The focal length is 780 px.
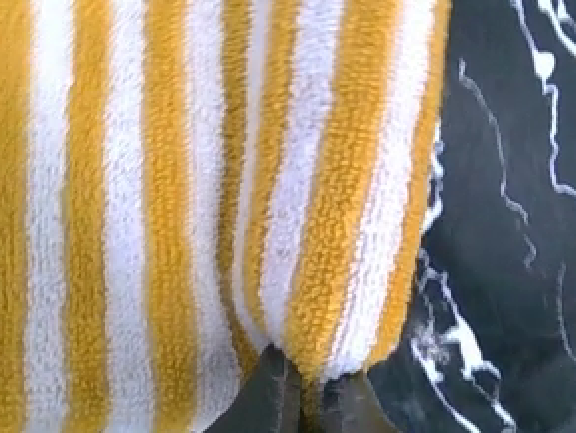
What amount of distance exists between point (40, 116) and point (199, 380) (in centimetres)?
5.5

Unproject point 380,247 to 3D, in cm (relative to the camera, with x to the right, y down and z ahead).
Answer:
(1.5, 0.5, 12.7)

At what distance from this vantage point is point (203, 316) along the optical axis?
143mm

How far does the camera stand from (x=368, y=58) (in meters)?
0.132

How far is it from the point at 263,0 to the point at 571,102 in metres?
0.111

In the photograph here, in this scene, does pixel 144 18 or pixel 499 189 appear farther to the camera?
pixel 499 189

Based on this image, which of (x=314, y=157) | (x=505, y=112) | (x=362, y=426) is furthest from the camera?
(x=505, y=112)

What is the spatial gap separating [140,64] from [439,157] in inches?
3.42

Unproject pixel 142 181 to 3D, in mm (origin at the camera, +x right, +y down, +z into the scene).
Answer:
(-26, -6, 144)

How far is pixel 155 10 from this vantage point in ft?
0.484

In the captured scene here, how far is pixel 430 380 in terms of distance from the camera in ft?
0.667

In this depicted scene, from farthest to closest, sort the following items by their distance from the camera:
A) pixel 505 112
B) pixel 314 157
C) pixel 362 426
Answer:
pixel 505 112 → pixel 314 157 → pixel 362 426

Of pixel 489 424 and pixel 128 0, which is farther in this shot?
pixel 489 424

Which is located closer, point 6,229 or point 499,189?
point 6,229

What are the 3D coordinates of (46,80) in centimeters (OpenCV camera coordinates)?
(-4.2, -2.4, 14.0)

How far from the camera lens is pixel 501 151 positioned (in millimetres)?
208

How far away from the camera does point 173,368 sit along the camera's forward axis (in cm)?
14.1

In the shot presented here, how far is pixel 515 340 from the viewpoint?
213 mm

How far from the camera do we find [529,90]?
0.690ft

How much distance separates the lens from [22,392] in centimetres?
13.6

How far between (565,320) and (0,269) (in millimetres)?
156

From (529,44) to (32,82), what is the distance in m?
0.132

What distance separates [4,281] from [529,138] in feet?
0.463
